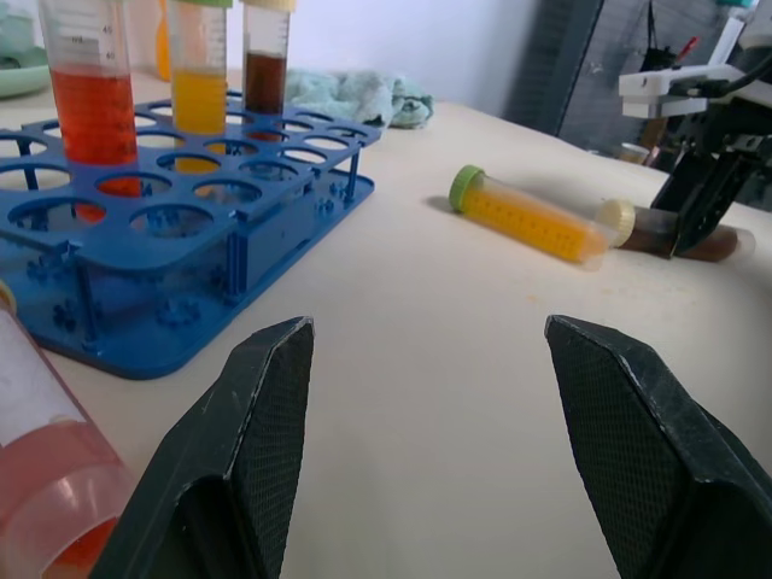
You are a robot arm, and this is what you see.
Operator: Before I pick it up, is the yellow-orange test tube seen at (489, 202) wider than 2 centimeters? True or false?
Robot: true
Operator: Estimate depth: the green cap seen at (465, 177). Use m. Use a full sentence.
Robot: The green cap seen at (465, 177) is at a depth of 0.338 meters.
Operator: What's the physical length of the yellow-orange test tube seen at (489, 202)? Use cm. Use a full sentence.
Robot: Judging from the image, the yellow-orange test tube seen at (489, 202) is about 11.0 centimeters long.
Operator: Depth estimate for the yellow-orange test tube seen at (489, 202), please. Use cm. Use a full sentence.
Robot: From the lens, the yellow-orange test tube seen at (489, 202) is about 33.3 centimeters away.
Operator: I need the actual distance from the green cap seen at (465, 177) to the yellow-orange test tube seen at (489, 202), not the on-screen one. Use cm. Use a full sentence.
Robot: From the green cap seen at (465, 177) to the yellow-orange test tube seen at (489, 202) it is 2.5 centimeters.
